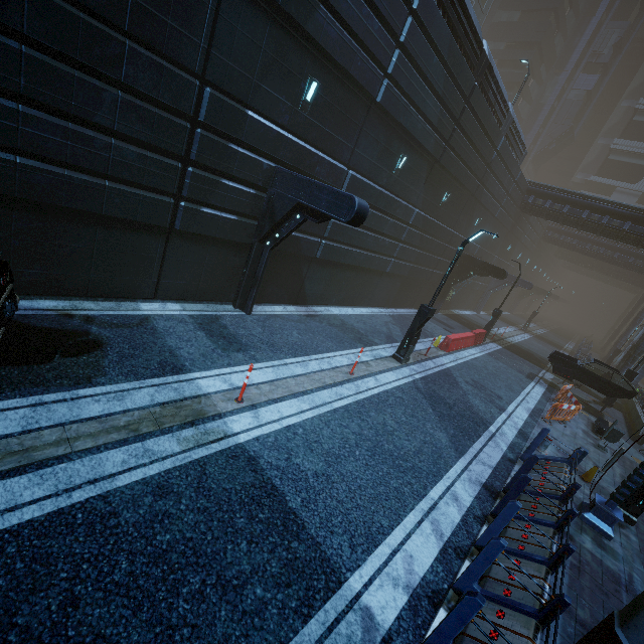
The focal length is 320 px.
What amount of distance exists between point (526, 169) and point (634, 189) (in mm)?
15792

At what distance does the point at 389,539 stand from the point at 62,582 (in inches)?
177

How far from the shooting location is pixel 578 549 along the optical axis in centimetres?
698

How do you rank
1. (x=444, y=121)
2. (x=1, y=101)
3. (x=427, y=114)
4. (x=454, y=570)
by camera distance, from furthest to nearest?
(x=444, y=121), (x=427, y=114), (x=1, y=101), (x=454, y=570)

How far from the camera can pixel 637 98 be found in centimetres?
5331

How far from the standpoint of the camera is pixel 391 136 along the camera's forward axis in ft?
43.4

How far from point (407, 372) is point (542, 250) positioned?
1678 inches

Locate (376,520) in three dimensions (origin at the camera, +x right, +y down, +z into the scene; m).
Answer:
(0.97, 3.51, 5.68)

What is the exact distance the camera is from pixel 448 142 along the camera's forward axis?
1588 centimetres

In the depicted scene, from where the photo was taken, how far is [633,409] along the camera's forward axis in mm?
18656

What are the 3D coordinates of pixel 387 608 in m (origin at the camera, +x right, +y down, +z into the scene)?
(0.91, 3.95, 4.45)

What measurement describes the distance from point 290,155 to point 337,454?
889 centimetres

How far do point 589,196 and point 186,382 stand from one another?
1216 inches

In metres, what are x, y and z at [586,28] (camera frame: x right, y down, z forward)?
(40.27, -44.72, 49.09)

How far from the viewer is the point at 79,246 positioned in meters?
7.83

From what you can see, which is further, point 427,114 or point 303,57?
point 427,114

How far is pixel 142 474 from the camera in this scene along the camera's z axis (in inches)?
190

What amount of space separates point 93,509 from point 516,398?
15.5 m

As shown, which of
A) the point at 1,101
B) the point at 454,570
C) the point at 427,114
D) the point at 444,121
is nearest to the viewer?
the point at 454,570

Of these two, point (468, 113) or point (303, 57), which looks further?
point (468, 113)

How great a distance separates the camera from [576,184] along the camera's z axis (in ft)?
197

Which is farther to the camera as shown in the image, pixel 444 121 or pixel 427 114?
pixel 444 121

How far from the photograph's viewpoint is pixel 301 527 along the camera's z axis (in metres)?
5.02
